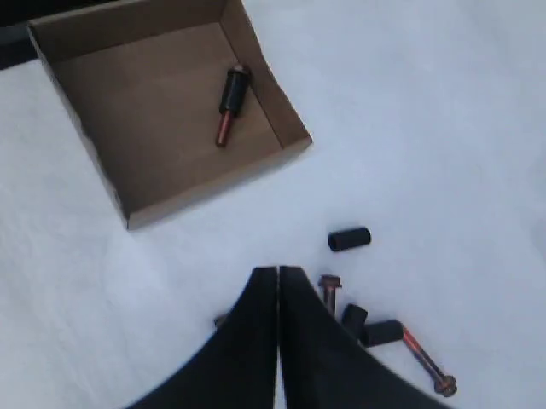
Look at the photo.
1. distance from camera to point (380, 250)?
Roughly 383 mm from the viewpoint.
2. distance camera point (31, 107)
I'd estimate 316 mm.
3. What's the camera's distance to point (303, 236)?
I'd say 363 mm.
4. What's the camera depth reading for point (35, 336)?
289 mm.
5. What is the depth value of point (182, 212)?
Somewhere near 334 mm.
